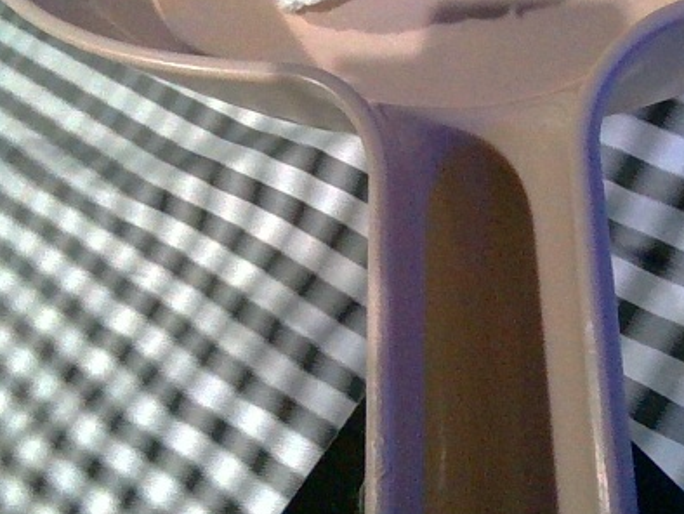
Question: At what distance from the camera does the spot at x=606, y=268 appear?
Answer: 7.6 centimetres.

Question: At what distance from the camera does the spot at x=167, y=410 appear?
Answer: 25.4 centimetres.

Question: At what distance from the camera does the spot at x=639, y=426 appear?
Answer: 17.6 centimetres.

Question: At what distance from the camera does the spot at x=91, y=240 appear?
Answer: 29.8 centimetres.

